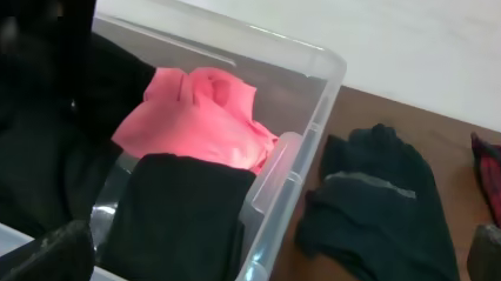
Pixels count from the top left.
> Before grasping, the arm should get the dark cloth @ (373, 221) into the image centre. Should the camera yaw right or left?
Right.
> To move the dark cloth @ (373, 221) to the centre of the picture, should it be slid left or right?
Left.
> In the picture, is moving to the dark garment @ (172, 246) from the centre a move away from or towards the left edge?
Towards.
